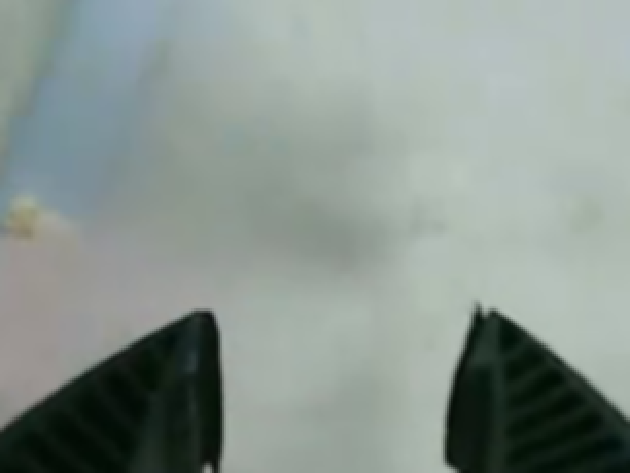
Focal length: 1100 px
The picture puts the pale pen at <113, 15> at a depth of 14 cm.
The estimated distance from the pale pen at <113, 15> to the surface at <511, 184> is 6 cm.
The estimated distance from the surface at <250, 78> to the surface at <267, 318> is 3 cm.
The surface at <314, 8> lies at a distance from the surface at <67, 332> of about 6 cm.
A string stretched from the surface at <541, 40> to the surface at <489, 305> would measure 4 cm.
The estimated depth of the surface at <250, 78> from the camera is 15 cm.
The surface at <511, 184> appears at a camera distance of 15 cm.
